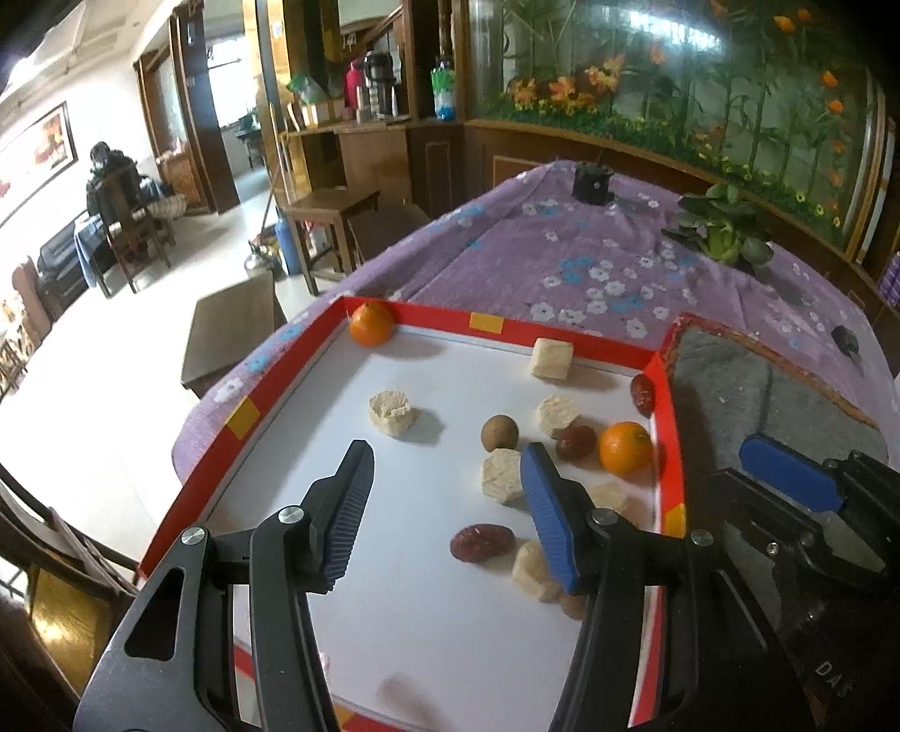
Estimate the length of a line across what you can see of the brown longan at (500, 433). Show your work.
Actual size ≈ 2.1 cm
Edges: (481, 433), (518, 433)
Size in pixels = 518 − 481 = 37 px
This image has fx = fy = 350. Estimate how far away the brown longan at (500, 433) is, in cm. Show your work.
Depth = focal length × actual size ÷ size in pixels = 350 × 2.1 ÷ 37 = 19.9 cm
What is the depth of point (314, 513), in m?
0.077
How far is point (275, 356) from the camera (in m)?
0.261
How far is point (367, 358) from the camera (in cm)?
25.7
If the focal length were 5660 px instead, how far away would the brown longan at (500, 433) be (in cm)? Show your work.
Depth = focal length × actual size ÷ size in pixels = 5660 × 2.1 ÷ 37 = 321.2 cm
